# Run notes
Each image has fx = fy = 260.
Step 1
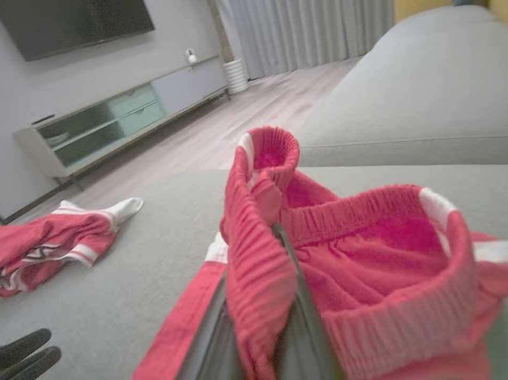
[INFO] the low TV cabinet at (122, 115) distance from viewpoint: 212.5 cm.
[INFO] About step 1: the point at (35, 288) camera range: 32.4 cm.
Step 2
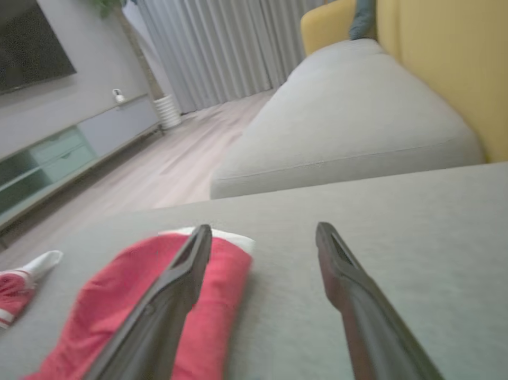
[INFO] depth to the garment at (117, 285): 20.8 cm.
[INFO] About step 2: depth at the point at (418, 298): 16.5 cm.
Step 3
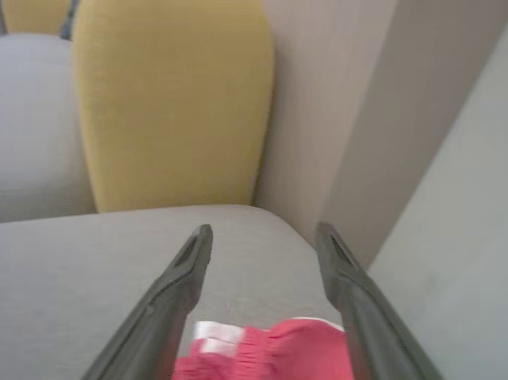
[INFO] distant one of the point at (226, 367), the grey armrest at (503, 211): The grey armrest at (503, 211).
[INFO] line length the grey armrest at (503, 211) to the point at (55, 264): 63.4 cm.
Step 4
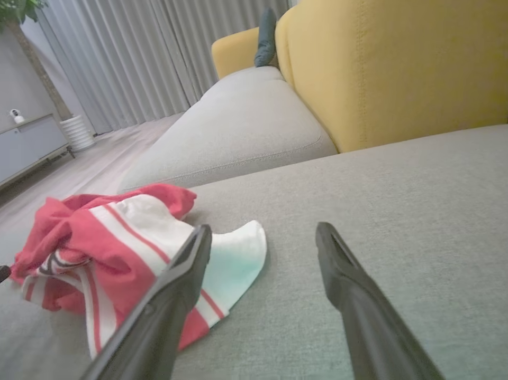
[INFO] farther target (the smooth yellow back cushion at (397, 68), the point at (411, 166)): The smooth yellow back cushion at (397, 68).
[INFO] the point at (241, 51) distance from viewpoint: 252.2 cm.
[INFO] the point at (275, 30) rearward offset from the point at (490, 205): 193.0 cm.
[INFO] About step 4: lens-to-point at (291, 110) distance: 79.2 cm.
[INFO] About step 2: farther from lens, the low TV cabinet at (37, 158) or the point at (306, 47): The point at (306, 47).
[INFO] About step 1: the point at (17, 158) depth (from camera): 185.8 cm.
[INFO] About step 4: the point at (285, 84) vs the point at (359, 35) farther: The point at (285, 84).
